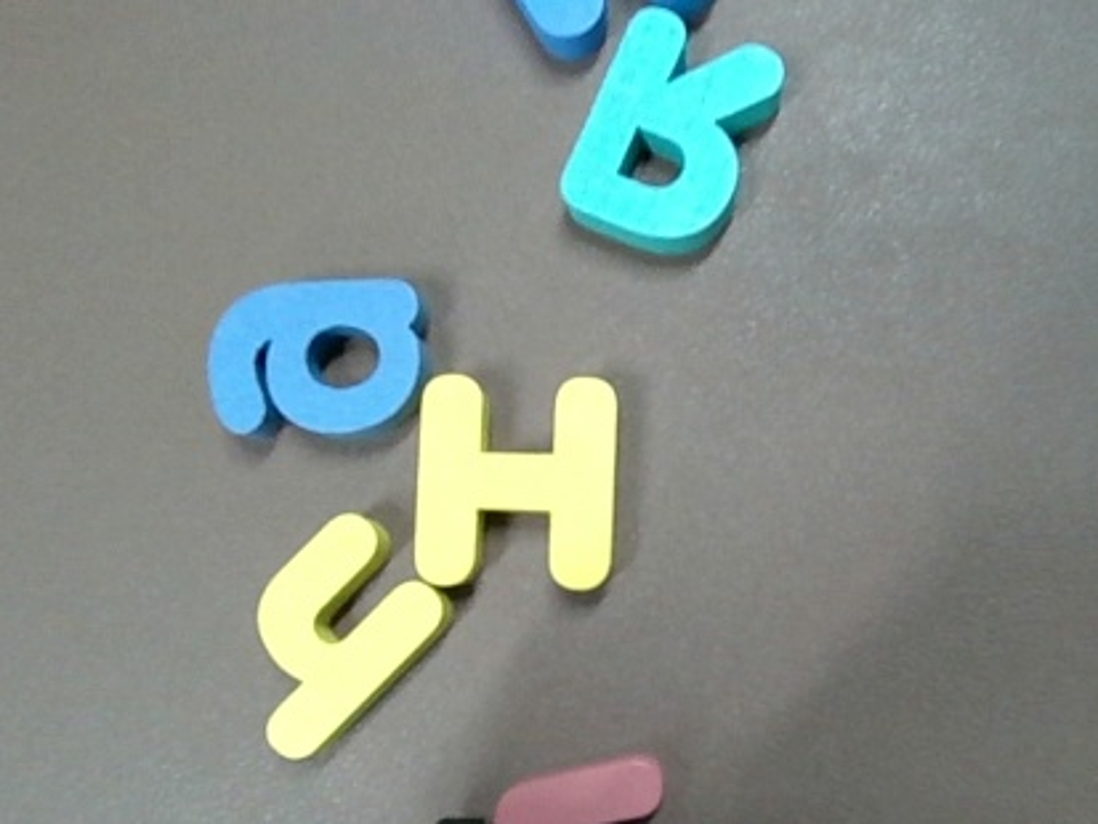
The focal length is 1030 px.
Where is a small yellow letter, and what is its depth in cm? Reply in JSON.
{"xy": [357, 641], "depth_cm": 15.3}
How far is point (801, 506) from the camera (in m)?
0.158
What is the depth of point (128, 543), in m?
0.164
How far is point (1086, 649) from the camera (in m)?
0.154
